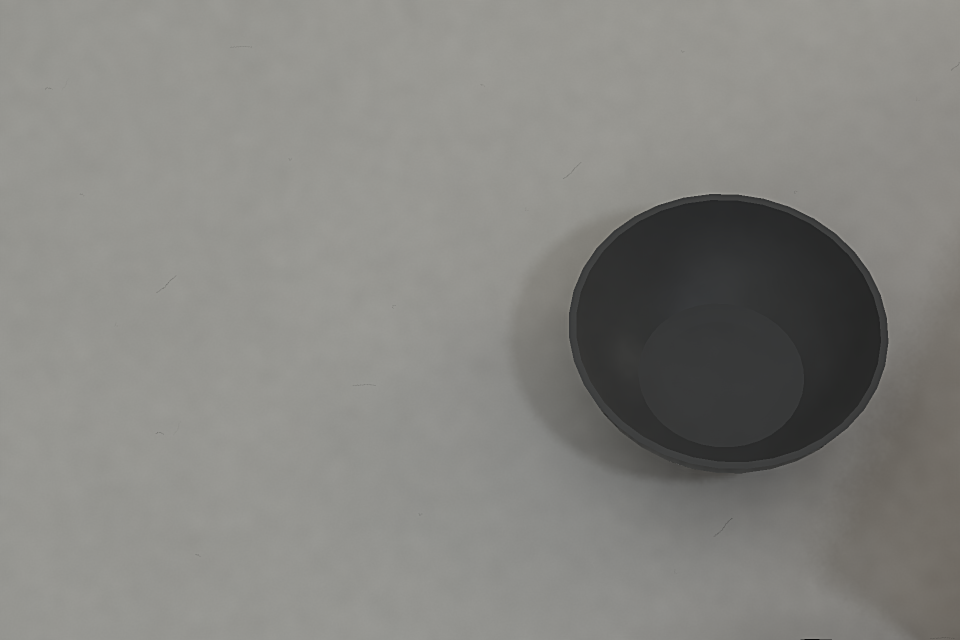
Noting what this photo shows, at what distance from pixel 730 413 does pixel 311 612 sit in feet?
0.63

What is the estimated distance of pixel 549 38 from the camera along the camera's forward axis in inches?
52.33

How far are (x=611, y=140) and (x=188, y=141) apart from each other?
0.605ft

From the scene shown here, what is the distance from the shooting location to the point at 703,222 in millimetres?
1242

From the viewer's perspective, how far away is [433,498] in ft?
3.97

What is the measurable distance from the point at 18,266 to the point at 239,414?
4.73 inches

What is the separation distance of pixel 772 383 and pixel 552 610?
137mm

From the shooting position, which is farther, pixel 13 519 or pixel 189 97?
pixel 189 97

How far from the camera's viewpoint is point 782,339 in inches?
49.01

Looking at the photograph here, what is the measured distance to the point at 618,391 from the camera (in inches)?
48.05

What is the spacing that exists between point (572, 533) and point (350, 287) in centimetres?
14.8

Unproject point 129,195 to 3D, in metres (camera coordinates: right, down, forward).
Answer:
(-0.151, -0.054, 1.285)

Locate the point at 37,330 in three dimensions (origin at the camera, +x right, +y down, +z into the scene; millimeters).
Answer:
(-185, 4, 1250)

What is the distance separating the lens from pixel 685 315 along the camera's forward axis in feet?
4.10

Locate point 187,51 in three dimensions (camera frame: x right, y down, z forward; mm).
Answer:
(-130, -119, 1324)

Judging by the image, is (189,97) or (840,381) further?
(189,97)

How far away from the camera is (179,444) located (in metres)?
1.22

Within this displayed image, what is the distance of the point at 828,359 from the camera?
1231mm

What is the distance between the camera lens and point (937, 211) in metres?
1.28

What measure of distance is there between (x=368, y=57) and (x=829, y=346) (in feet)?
0.82
